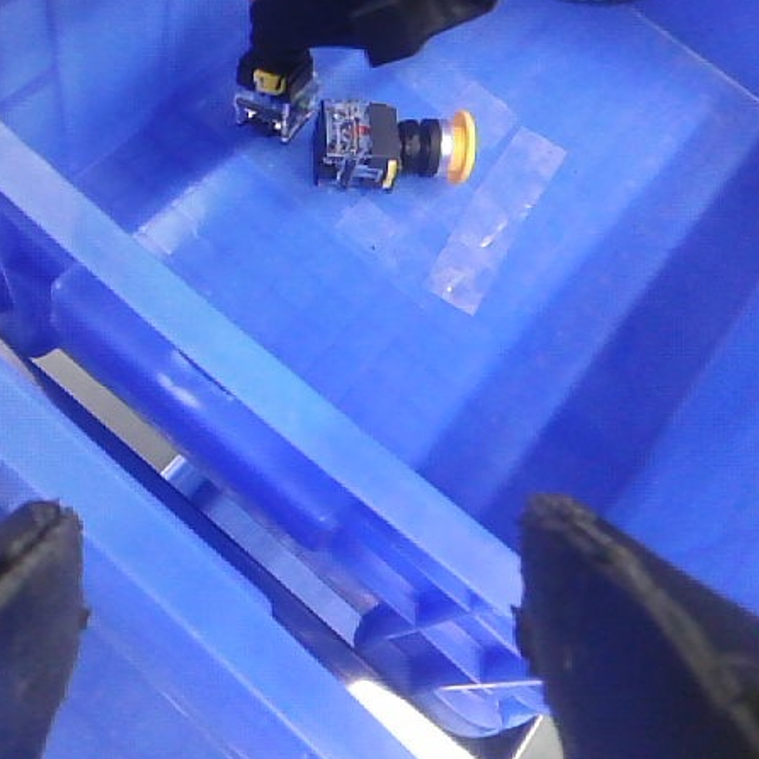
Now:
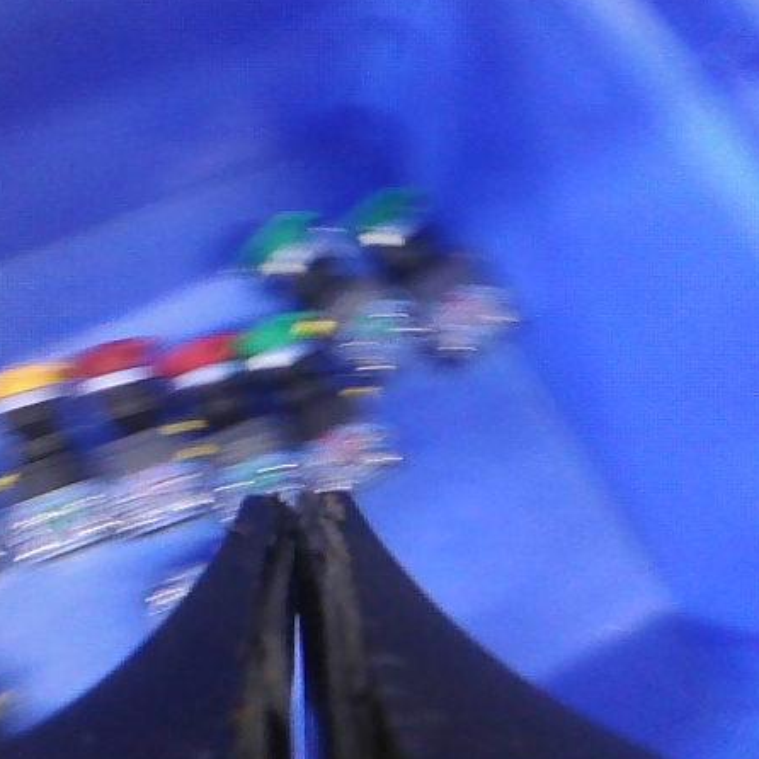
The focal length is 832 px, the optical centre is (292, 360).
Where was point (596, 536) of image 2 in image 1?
[193, 743]
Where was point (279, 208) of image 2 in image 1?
out of view
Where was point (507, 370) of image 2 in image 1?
hidden
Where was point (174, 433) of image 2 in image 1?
out of view
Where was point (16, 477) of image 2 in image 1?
out of view
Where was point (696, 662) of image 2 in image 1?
out of view
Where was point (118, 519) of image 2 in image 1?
out of view
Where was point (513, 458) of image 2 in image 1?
[79, 696]
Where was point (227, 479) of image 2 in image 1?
out of view
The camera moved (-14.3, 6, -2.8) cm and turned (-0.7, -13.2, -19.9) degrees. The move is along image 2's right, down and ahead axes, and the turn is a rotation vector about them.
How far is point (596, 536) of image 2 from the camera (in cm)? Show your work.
Match in image 1: (193, 743)
Lens distortion: small
Corrected for the turn = (193, 743) rotated by (0.7, 13.2, 19.9) degrees = (261, 701)
Disparity in x = 261 - 596 = -335 px
Pixels from centre = 261 - 292 = -31 px
Depth = (focal length * move right - pixels from centre * move ahead) / disparity = (832 * (-14.3) - (-31) * (-2.8)) / (-335) = (-11897.6 - 86.8) / (-335) = -11984.4 / (-335) = 35.8 cm
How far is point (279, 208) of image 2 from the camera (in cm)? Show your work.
Match in image 1: out of view, so can't triangulate
Depth by eye ~ 39.3 cm
